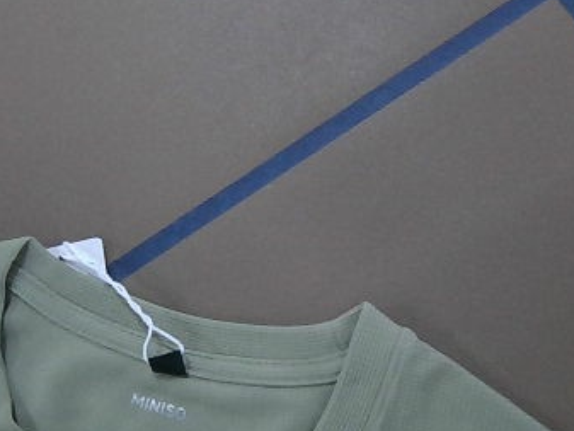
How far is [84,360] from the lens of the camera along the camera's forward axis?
35.3 centimetres

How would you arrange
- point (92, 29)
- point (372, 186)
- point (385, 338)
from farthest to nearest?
point (92, 29) → point (372, 186) → point (385, 338)

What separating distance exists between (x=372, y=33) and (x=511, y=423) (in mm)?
190

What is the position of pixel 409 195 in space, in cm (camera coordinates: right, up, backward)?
(5.5, 0.9, -35.2)

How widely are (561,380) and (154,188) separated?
20.1 centimetres

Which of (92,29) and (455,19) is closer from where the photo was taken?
(455,19)

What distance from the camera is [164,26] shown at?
39.9cm

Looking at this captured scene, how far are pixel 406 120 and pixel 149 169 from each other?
0.122 meters

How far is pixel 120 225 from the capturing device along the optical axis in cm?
37.0

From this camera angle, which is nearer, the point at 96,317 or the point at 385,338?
the point at 385,338

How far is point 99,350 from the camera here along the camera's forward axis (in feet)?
1.158

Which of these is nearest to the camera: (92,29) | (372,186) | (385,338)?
(385,338)

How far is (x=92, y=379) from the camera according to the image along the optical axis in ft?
1.151

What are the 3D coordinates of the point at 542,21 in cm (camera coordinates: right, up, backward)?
(11.8, 8.9, -36.5)

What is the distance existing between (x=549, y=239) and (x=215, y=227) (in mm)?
148

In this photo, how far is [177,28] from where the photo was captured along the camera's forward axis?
0.397m

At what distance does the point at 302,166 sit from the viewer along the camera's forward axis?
1.195ft

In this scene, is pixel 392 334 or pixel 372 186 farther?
pixel 372 186

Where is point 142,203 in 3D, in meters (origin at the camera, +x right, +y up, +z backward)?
(-0.067, 0.005, -0.372)

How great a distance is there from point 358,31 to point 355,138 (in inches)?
2.14

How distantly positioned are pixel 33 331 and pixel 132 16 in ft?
0.532

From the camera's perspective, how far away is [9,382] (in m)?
0.355

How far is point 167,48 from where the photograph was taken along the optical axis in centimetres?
39.5
